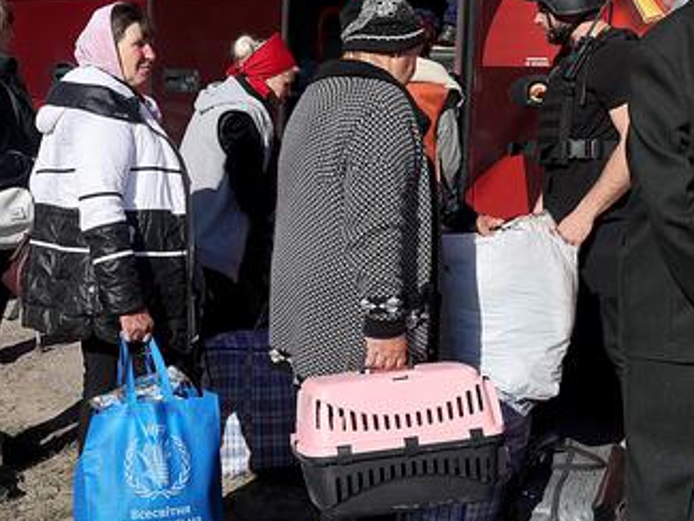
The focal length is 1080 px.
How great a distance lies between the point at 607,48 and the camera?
3.60 metres

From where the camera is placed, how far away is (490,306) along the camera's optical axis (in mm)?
3413

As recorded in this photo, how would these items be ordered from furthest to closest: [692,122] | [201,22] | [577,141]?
[201,22] → [577,141] → [692,122]

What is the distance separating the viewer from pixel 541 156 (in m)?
3.87

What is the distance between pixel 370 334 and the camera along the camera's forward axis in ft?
9.63

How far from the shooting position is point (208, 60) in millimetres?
5809

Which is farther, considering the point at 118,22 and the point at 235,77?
the point at 235,77

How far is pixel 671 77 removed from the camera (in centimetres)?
250

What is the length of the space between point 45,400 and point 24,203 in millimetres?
1555

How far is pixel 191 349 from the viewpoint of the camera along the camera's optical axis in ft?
11.4

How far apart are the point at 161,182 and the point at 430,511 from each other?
1.33m

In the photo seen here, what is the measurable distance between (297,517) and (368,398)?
130 centimetres

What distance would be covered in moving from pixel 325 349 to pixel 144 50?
1.11m

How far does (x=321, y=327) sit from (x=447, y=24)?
11.6 feet

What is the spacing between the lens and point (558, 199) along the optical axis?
3.85 meters

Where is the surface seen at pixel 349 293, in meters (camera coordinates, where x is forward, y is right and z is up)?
(3.03, 0.00, -0.09)

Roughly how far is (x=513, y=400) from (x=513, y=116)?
176cm

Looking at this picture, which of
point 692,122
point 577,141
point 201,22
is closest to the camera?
point 692,122

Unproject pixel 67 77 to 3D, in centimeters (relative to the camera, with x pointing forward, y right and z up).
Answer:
(330, -88, 57)

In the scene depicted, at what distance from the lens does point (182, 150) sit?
169 inches

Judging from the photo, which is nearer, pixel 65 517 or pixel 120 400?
pixel 120 400

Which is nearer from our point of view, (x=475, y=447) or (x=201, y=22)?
(x=475, y=447)

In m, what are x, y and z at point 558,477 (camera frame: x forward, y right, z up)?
(3.38, 0.63, -0.65)
